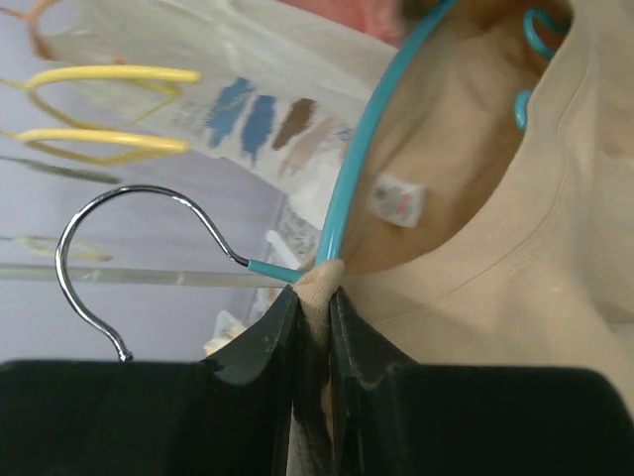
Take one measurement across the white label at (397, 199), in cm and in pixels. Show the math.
Real size ≈ 2.2 cm
Edge pixels: (390, 222), (403, 181)
Apparent size = sqrt((403 - 390)^2 + (222 - 181)^2) = 43 px
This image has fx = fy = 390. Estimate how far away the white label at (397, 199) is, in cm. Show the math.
Depth = focal length * real size / apparent size = 390 * 2.2 / 43 = 20.0 cm
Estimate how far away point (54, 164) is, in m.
0.587
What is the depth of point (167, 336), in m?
0.909
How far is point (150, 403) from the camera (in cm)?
3.2
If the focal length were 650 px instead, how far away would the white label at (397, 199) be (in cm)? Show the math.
Depth = focal length * real size / apparent size = 650 * 2.2 / 43 = 33.3 cm
